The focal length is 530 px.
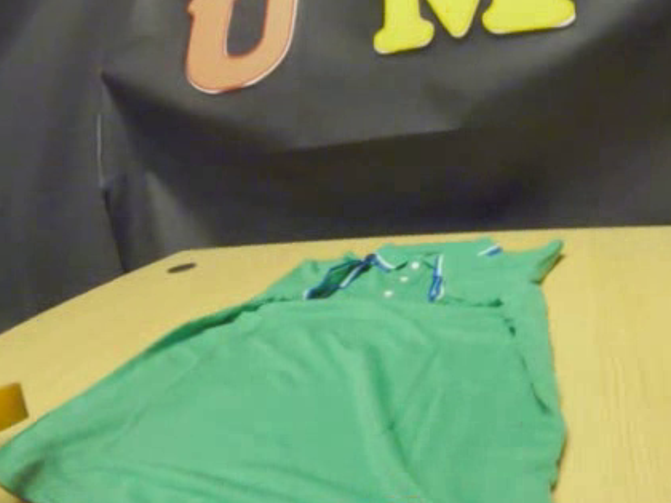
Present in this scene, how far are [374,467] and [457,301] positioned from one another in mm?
245

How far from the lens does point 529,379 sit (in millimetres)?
295

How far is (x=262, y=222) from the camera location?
1.035 m

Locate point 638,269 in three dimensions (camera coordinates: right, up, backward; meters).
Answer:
(0.319, -0.018, -0.473)

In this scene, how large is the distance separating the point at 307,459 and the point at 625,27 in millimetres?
727

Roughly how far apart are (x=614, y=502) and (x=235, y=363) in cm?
33.2

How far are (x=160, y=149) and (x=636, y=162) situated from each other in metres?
0.993

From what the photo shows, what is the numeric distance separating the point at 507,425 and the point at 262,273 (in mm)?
545

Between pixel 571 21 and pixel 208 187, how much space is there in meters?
0.783

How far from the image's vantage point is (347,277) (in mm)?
620

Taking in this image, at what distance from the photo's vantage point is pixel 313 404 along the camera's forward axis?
34.0 centimetres

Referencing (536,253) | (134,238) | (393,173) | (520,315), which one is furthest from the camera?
(134,238)

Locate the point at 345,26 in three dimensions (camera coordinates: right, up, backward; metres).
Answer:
(-0.020, 0.451, -0.846)

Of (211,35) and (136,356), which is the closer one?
(136,356)

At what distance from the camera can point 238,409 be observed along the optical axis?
35.2cm

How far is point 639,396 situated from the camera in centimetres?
24.8

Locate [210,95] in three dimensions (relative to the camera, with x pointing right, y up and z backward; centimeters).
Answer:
(-29.2, 36.2, -102.0)

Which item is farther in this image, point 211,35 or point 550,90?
point 211,35

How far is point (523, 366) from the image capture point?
314mm

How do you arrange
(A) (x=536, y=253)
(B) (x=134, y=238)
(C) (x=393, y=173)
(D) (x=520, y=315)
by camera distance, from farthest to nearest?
1. (B) (x=134, y=238)
2. (C) (x=393, y=173)
3. (A) (x=536, y=253)
4. (D) (x=520, y=315)

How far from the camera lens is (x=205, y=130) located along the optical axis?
3.398 feet

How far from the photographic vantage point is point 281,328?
0.493m

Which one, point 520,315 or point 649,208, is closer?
point 520,315
